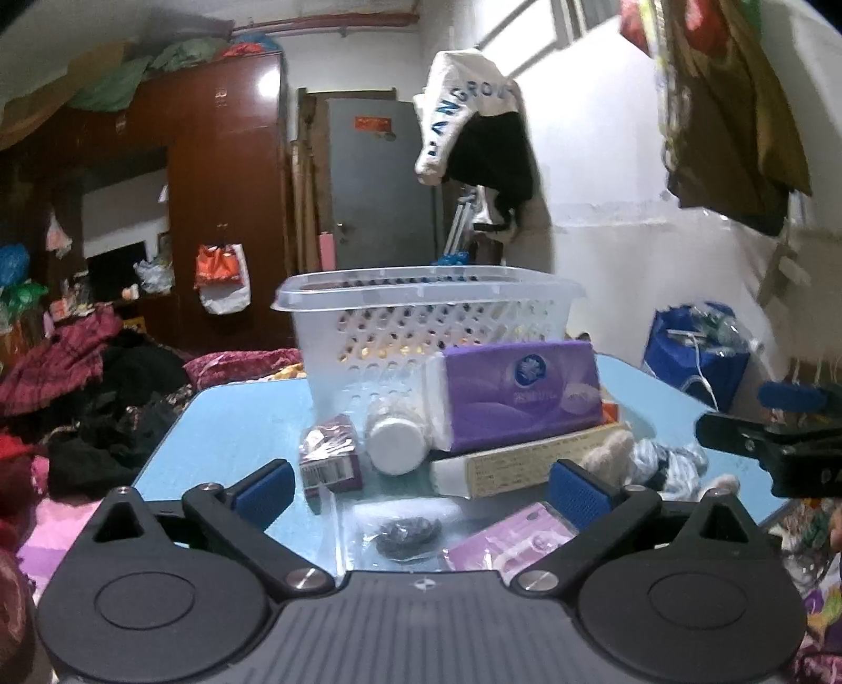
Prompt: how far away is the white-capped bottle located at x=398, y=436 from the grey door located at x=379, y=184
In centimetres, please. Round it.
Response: 272

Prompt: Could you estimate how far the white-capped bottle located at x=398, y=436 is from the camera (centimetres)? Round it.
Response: 26

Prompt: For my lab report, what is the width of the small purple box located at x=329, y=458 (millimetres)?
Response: 39

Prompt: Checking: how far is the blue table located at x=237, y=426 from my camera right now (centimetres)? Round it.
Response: 35

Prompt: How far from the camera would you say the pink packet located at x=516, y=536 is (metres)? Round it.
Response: 0.18

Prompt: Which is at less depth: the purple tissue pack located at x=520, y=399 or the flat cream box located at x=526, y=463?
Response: flat cream box

